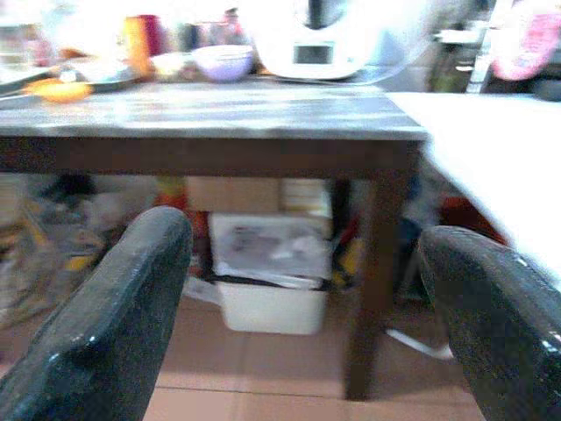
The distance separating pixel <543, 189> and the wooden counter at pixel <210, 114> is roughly 0.49 m.
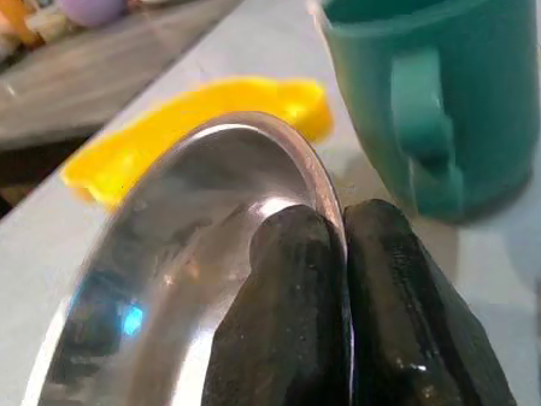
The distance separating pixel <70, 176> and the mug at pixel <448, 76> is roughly 0.20 m.
